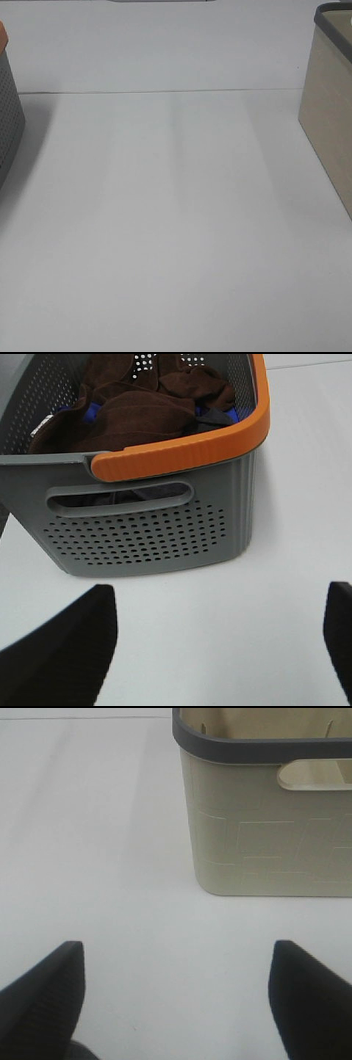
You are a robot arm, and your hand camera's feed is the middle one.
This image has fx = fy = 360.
**Question:** Which way is the dark brown towel located at (132,408) from the gripper, left or right?
**Answer:** Left, judging by the image.

**Question:** What's the approach-axis offset to the dark brown towel located at (132,408) from the fingertips in inches?
**Answer:** 12.9 inches.

